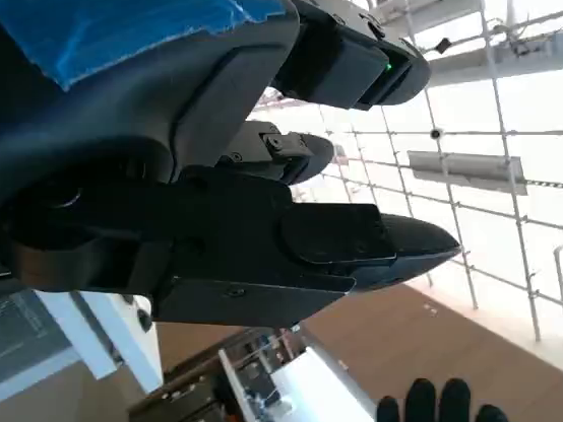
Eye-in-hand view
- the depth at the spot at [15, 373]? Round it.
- 120 centimeters or so.
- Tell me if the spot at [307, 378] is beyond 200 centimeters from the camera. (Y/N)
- Y.
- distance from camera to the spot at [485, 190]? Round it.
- I'd say 268 centimeters.
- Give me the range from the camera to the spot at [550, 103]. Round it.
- The camera is 217 centimeters from the spot at [550, 103].
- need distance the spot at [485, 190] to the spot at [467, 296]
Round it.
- Roughly 95 centimeters in a straight line.
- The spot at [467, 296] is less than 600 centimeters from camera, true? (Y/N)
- Y.
